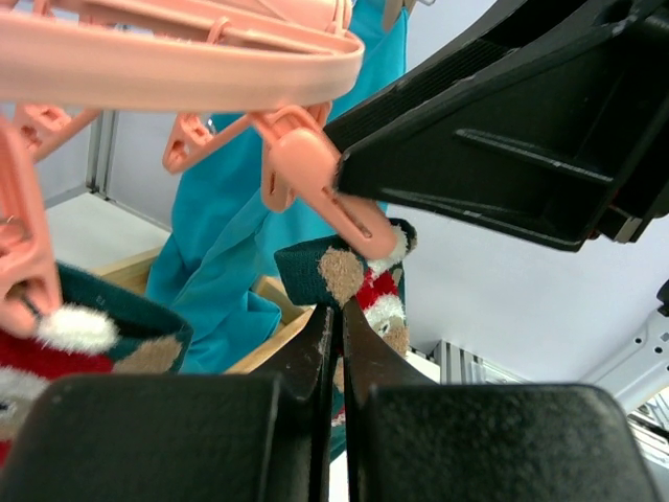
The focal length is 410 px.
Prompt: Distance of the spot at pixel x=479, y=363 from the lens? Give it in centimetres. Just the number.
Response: 77.8

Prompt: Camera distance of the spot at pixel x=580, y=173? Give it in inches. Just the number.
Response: 4.7

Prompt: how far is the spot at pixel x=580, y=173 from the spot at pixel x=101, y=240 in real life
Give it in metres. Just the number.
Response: 0.693

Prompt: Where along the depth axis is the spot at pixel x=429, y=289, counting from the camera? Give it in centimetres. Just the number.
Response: 74.4

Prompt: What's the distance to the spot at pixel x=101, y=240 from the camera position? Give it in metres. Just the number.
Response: 0.647

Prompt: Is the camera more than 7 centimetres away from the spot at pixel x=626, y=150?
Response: Yes

